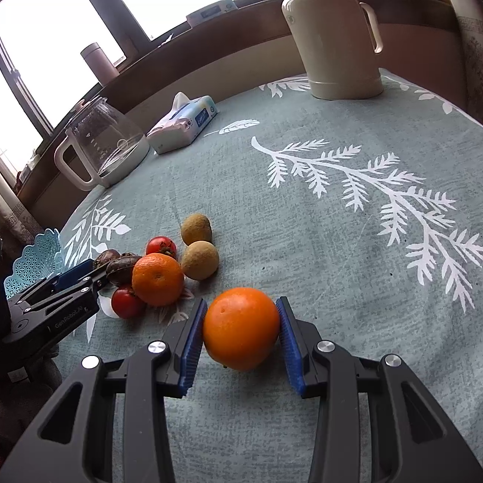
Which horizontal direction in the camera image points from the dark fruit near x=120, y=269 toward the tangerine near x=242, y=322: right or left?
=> right
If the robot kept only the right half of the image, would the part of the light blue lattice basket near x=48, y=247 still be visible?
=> no
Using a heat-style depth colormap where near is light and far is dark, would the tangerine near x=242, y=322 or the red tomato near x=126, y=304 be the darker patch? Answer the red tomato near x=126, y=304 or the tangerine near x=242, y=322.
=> the red tomato
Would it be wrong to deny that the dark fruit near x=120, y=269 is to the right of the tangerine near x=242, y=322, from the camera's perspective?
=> no
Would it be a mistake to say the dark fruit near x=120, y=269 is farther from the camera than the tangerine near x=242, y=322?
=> no
